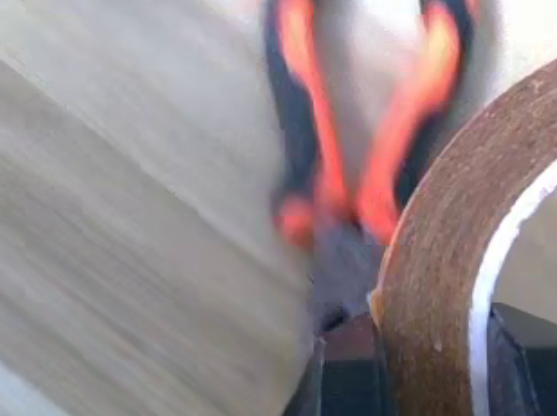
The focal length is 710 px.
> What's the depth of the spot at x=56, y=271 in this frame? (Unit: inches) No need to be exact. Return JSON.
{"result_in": 7}
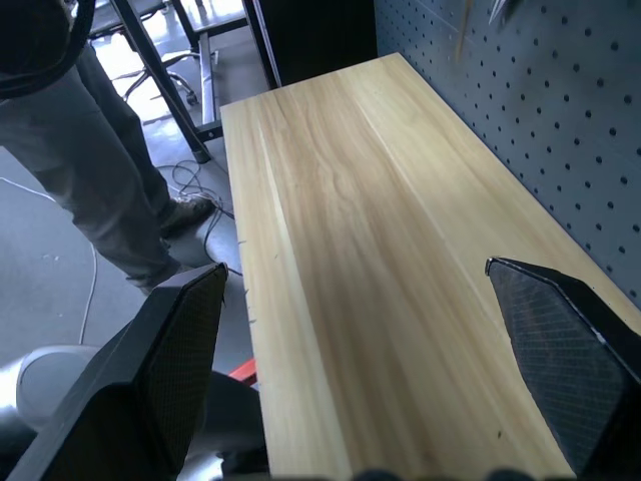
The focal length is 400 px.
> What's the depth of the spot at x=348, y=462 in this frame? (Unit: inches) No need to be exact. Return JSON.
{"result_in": 10}
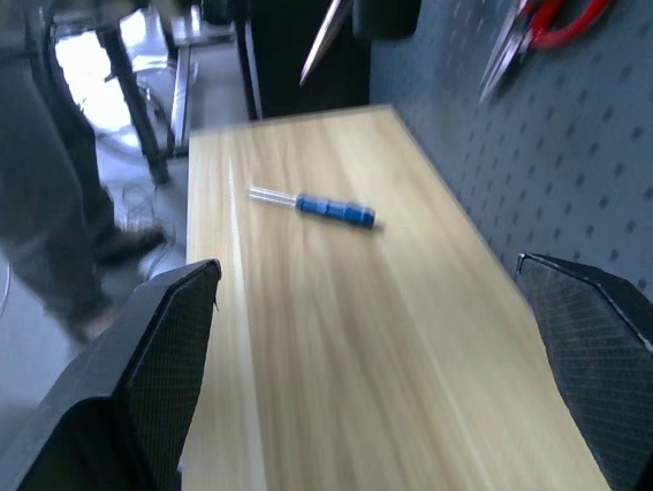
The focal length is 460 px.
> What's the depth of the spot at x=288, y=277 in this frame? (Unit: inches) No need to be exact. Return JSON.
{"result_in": 16}
